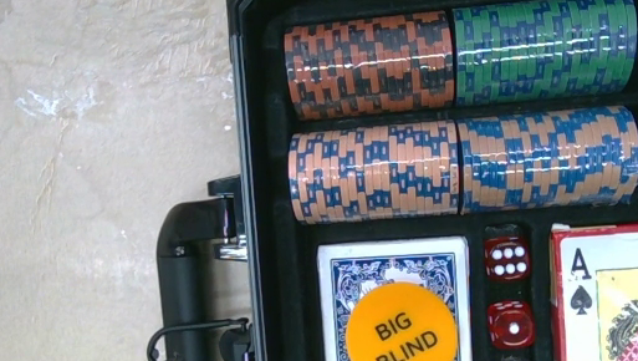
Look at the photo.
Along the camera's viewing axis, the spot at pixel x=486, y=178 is two hundred nine millimetres out.
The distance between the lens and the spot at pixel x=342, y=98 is two hundred twenty-six millimetres.
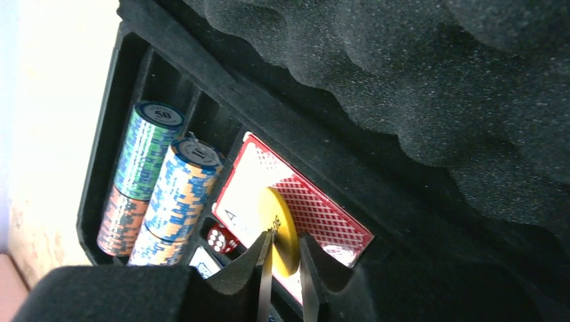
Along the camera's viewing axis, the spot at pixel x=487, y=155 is eighty-five millimetres out.
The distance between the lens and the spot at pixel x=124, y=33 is one hundred eighty-eight millimetres.
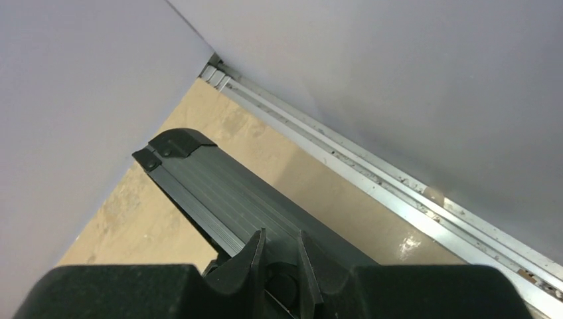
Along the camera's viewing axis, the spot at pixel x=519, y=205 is two hundred sixty-five millimetres out.
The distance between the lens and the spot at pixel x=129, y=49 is four hundred seventy-eight millimetres.
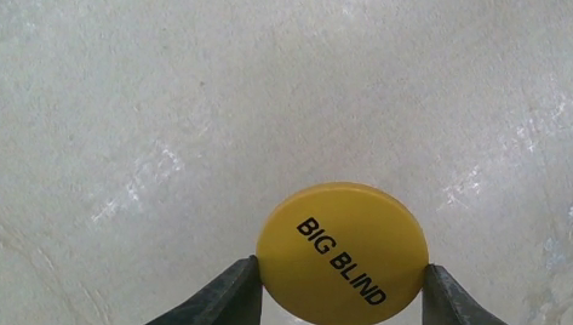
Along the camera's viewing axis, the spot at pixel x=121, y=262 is two hundred twenty-five millimetres out.
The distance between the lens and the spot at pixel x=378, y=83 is two hundred six millimetres.
